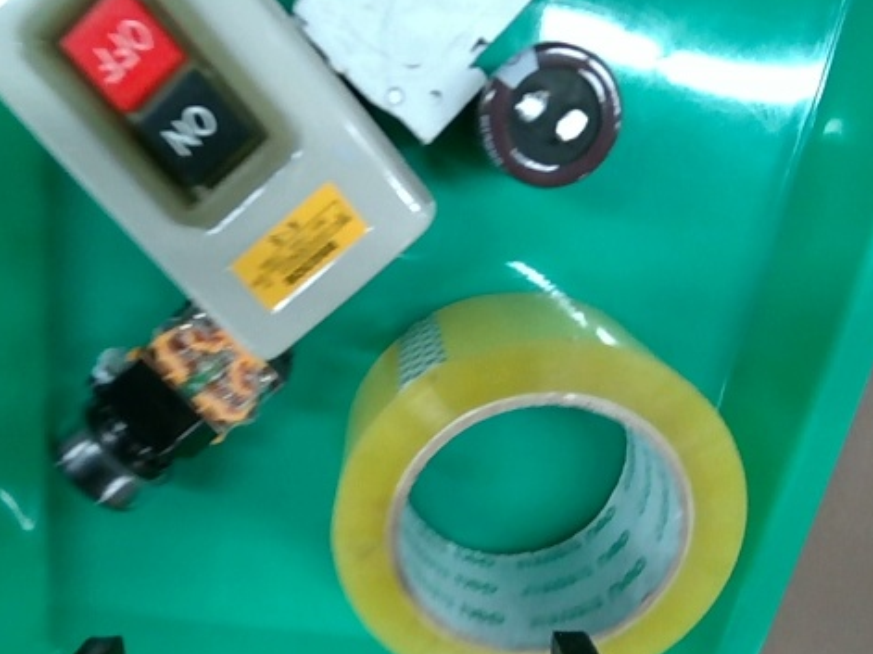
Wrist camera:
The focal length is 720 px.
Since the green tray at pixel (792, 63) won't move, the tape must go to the right in the image to meet it.
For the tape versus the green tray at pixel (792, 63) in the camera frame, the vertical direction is down.
